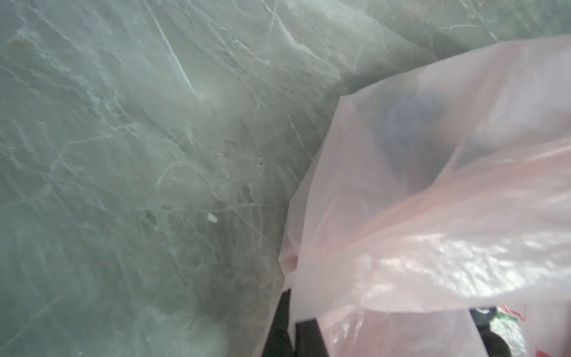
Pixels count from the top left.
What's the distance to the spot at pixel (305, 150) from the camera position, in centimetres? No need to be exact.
Approximately 16 centimetres

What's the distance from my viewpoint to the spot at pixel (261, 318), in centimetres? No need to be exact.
Approximately 14 centimetres

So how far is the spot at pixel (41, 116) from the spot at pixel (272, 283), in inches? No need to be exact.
Approximately 6 inches

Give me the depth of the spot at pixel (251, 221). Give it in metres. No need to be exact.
Approximately 0.14 metres

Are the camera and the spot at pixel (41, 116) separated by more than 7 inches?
No

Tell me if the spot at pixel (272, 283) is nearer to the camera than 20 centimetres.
Yes

